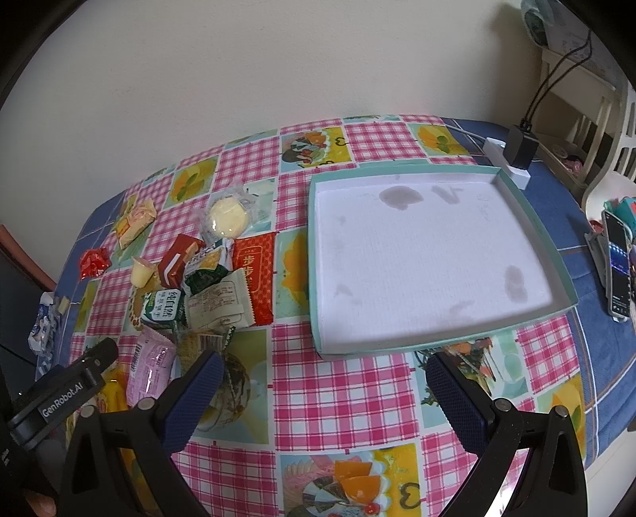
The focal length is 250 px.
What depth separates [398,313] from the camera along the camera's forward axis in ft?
0.730

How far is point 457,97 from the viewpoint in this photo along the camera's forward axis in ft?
1.229

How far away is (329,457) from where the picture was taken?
0.542ft

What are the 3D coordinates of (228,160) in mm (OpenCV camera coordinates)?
(-181, -230, 411)

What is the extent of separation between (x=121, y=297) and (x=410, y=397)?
1.384ft

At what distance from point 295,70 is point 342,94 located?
108 millimetres

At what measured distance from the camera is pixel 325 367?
0.692 feet

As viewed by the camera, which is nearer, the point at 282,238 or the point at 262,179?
the point at 282,238

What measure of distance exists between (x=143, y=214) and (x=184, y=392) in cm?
42.5

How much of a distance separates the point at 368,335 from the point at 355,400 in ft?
0.197

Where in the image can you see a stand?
(599,262)

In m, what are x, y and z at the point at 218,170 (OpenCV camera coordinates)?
(-0.198, -0.209, 0.406)

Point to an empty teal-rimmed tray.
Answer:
[318, 247]

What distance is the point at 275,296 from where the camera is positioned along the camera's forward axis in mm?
256

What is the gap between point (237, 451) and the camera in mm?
174

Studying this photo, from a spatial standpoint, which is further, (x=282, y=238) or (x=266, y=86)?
(x=266, y=86)

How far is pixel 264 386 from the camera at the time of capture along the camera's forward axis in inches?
8.19

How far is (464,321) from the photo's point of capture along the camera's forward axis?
206mm

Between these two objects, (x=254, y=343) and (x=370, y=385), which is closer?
(x=370, y=385)
